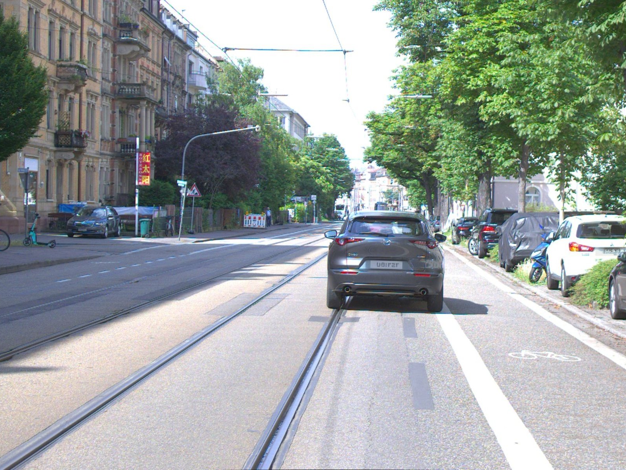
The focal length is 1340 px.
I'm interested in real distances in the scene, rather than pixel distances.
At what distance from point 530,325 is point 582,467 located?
35.7ft

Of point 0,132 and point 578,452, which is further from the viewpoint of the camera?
point 0,132

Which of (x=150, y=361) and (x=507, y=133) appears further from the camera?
(x=507, y=133)

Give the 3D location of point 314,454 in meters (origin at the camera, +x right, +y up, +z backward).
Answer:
(0.01, -1.35, -8.32)

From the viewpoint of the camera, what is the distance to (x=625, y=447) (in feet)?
29.4

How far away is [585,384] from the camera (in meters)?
12.3

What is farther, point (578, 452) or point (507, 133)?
point (507, 133)

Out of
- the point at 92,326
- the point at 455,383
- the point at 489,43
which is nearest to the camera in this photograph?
the point at 455,383

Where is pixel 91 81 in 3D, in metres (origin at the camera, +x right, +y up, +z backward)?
(-11.80, 8.13, -71.63)

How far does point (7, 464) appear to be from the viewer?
311 inches

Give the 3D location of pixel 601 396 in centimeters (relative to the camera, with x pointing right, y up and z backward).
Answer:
(252, -140, -1168)

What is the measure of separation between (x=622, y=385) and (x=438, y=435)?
3.89m

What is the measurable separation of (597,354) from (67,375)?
253 inches

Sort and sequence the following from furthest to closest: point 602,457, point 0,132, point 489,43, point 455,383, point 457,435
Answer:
point 0,132
point 489,43
point 455,383
point 457,435
point 602,457

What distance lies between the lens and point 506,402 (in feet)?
35.5

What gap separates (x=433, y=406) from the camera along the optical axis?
408 inches

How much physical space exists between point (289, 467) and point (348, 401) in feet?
8.92

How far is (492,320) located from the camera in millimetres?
19424

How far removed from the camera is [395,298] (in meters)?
20.4

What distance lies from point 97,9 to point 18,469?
71753 millimetres

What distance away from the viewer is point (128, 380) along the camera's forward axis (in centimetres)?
1168

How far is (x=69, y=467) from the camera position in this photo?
782cm

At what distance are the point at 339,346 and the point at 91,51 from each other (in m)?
63.9
